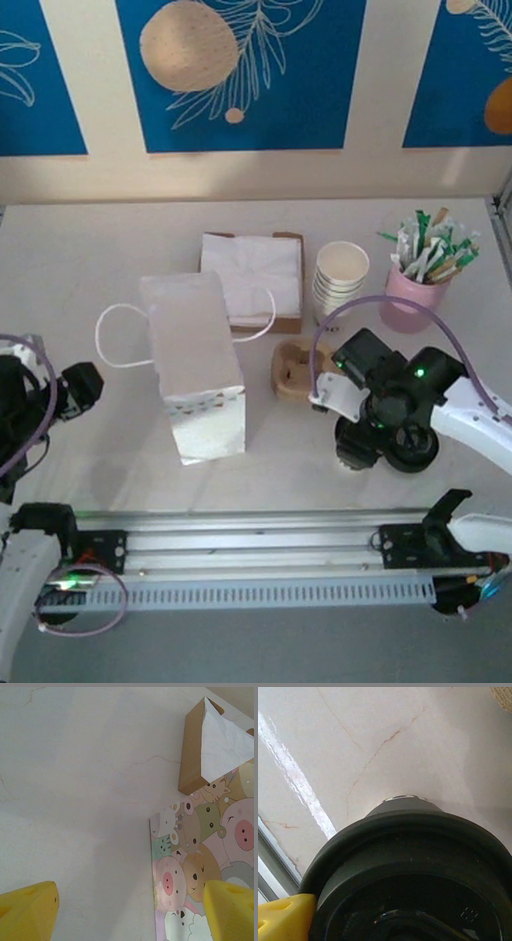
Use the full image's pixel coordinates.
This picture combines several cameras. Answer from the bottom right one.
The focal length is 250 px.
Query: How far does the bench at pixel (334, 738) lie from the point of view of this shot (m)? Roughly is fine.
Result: Close to 0.18 metres.
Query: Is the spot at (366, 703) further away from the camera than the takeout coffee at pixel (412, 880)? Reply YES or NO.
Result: YES
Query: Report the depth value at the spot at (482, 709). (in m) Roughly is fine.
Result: Maybe 0.17 metres.
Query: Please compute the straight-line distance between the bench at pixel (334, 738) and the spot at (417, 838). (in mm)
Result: They're about 127 millimetres apart.
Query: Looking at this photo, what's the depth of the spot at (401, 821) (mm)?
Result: 83 millimetres or so.
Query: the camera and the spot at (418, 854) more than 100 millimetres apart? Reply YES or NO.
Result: NO
